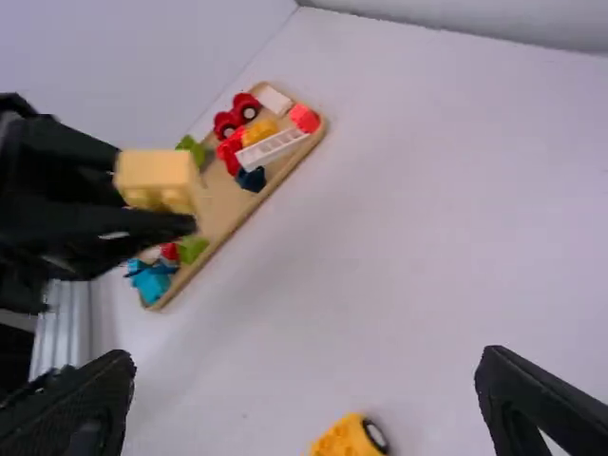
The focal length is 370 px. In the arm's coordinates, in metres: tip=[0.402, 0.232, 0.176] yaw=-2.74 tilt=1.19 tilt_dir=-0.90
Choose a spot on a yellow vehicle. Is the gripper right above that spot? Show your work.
Yellow vehicle: at (355, 436)
Going straight down, the gripper lands at: (495, 455)
Offset right in the image ~ -0.085 m
Offset up in the image ~ 0.015 m
Image right, in the arm's axes = (cos(yaw), sin(yaw)) = (cos(-2.74), sin(-2.74)) = (-0.920, -0.391)
Image up, in the arm's axes = (-sin(yaw), cos(yaw)) = (0.391, -0.920)
Move = offset right * image right + offset up * image up = -0.085 * (-0.920, -0.391) + 0.015 * (0.391, -0.920) = (0.084, 0.019) m
Goal = tip + move = (0.402, 0.232) + (0.084, 0.019) = (0.486, 0.251) m
Distance to move = sqrt(0.084**2 + 0.019**2) = 0.086 m
Lined up (within 0.02 m)? 0.086 >= 0.02, so no
